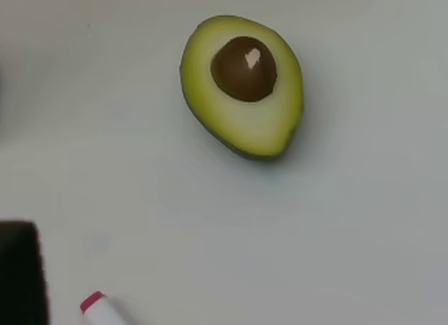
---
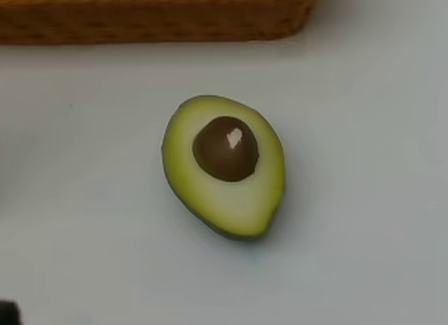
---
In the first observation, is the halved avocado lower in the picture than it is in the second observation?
no
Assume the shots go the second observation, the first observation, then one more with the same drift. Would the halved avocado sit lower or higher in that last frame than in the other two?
higher
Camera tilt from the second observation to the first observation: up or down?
down
